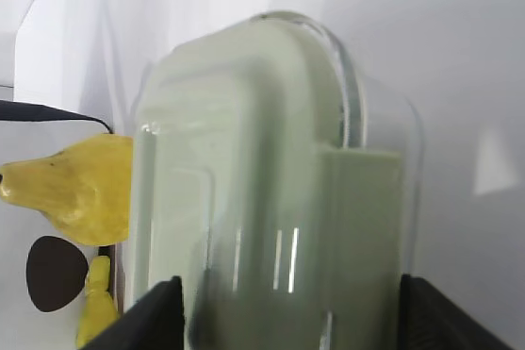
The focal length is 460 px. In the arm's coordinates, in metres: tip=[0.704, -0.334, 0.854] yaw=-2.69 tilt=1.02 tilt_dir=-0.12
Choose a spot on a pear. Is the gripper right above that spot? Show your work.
Pear: pixel (78, 186)
Where the gripper would land: (287, 306)
Error right in the image ~ -0.181 m
Error up in the image ~ 0.046 m
Image right, in the arm's axes = (cos(yaw), sin(yaw)) = (cos(-2.69), sin(-2.69)) = (-0.900, -0.436)
Image up, in the arm's axes = (-sin(yaw), cos(yaw)) = (0.436, -0.900)
Move = error right * image right + error up * image up = -0.181 * (-0.900, -0.436) + 0.046 * (0.436, -0.900) = (0.183, 0.038) m
Goal = tip + move = (0.704, -0.334) + (0.183, 0.038) = (0.887, -0.296) m
Length of the move = sqrt(0.183**2 + 0.038**2) = 0.187 m
Lined up (within 0.02 m)? 0.187 >= 0.02, so no
